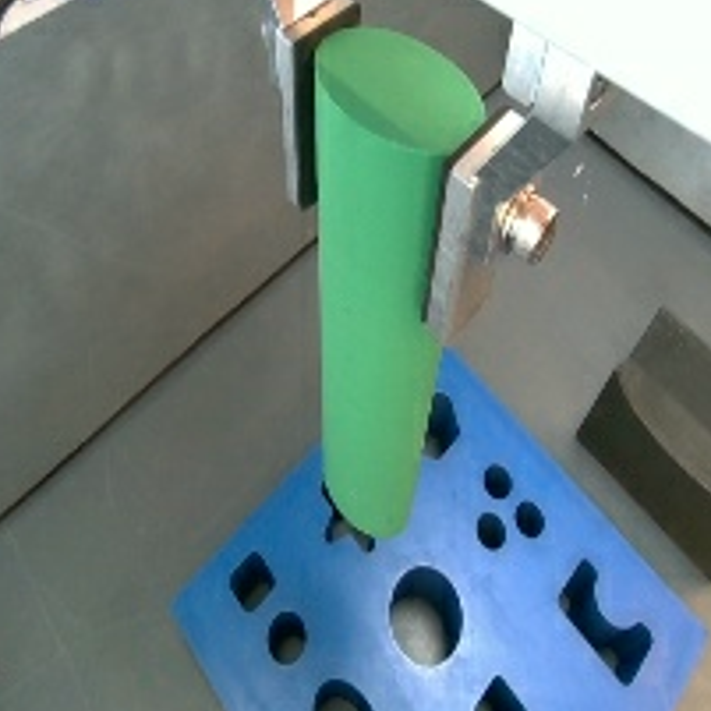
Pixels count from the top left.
- For this image, determine the depth of pixel (47,267). Give it in centimeters. No need to be exact. Use a full sentence.
- From where the picture was taken, pixel (47,267) is about 39 centimeters away.
- Can you tell me which is farther away, pixel (454,270) or pixel (334,574)? Use a full sentence.
- Of pixel (454,270) and pixel (334,574), the one with the larger depth is pixel (334,574).
- Camera distance of pixel (493,680)? Give it in centimeters. No need to be exact. Use a full sentence.
- The estimated depth of pixel (493,680) from the camera is 32 centimeters.
- pixel (489,617) further than 19 centimeters from cam
(Y/N)
- Y
